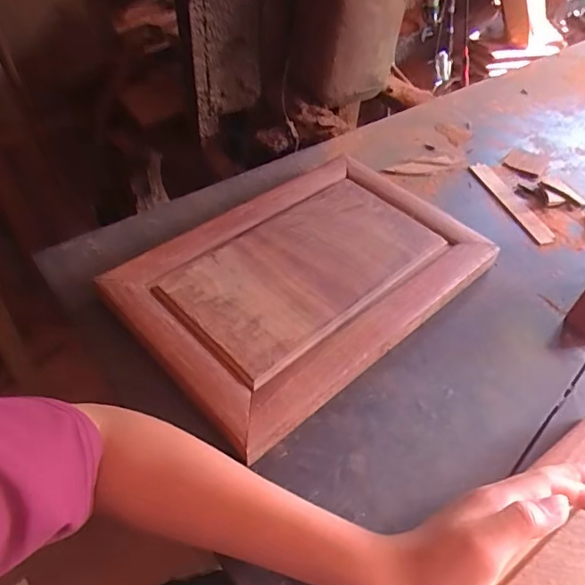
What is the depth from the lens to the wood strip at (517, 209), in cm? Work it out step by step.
Edges: (475, 163), (550, 243)
Physical span across the line of sight ~ 14.7 cm
Apparent span = sqrt((550 - 475)**2 + (243 - 163)**2) = 110 px
Focal length ~ 500 px
Depth = focal length * physical span / apparent span = 500 * 14.7 / 110 = 66.8 cm
